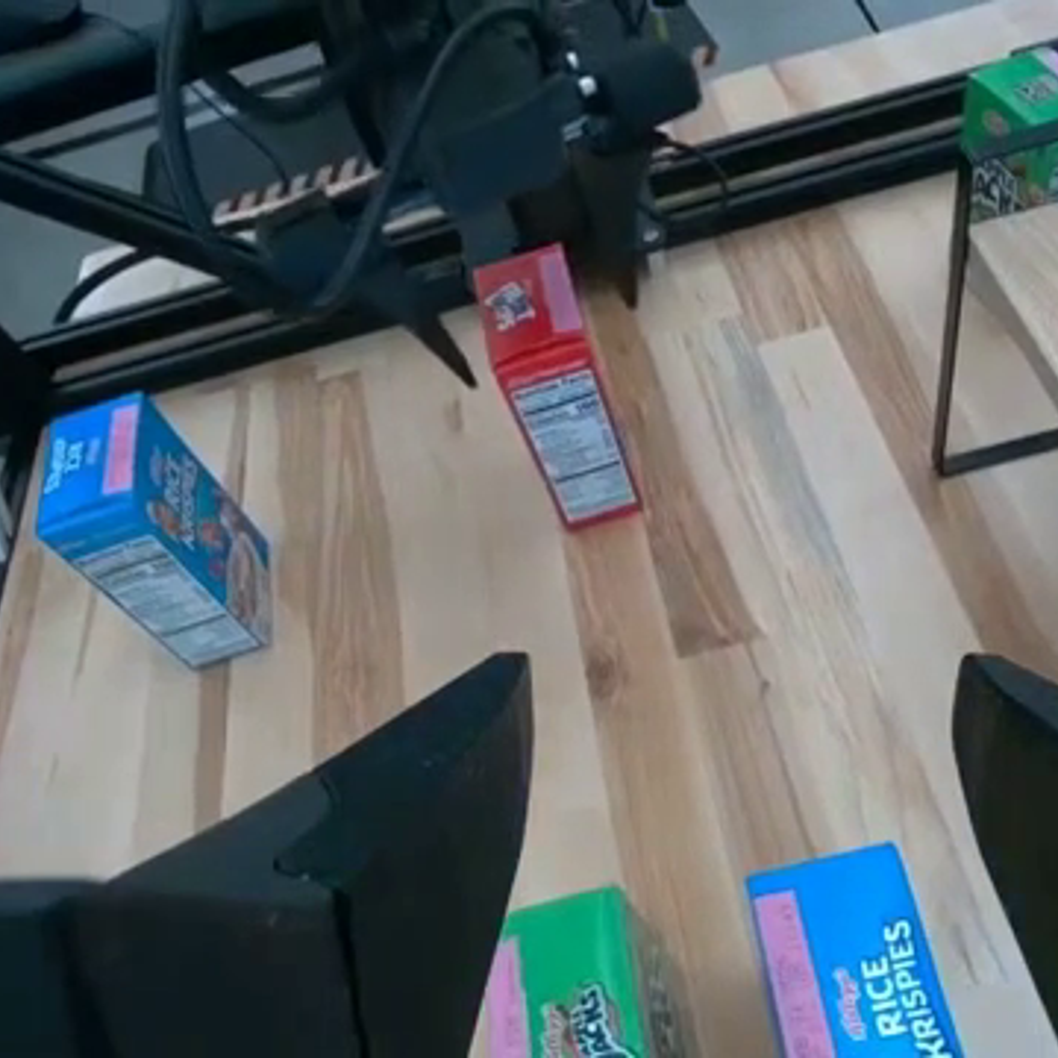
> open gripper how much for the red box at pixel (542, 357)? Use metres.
0.041 metres.
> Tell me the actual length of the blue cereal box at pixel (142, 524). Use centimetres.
13.6 centimetres.
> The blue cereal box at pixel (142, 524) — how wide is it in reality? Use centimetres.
7.5 centimetres.
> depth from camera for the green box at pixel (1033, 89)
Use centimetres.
44.4 centimetres.
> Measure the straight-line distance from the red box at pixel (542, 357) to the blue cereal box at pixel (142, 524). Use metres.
0.182 metres.
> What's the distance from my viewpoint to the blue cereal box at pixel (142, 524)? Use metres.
0.398 metres.
